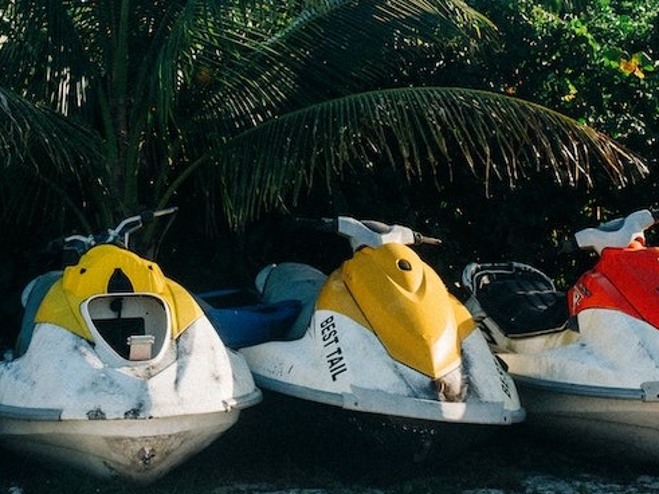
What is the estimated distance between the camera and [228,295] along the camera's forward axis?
8734 mm

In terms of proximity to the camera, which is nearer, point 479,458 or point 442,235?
point 479,458

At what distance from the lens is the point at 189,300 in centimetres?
714

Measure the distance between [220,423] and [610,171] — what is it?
170 inches

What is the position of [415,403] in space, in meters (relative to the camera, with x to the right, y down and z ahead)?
(0.42, 0.77, 6.81)

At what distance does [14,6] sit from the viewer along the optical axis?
28.2ft

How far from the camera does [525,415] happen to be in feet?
24.5

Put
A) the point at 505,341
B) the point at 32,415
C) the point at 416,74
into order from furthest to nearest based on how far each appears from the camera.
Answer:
1. the point at 416,74
2. the point at 505,341
3. the point at 32,415

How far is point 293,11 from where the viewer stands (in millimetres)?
9242

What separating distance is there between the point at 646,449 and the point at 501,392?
84cm

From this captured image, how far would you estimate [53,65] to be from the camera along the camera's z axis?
8.64 m

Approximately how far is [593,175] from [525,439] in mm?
2769

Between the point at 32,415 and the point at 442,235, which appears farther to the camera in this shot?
the point at 442,235

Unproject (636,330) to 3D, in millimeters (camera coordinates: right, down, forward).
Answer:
(1572, 426, 7144)

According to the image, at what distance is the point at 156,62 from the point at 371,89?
1653 millimetres

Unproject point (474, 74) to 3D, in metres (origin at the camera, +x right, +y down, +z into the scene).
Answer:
(1.04, -1.25, 9.84)

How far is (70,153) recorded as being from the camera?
26.2 ft

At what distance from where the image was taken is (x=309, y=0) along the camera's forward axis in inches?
349

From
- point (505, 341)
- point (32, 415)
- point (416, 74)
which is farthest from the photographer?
point (416, 74)

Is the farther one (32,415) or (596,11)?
(596,11)

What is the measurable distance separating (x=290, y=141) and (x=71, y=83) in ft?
5.41

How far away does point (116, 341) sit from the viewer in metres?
7.32

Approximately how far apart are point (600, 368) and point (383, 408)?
1200 millimetres
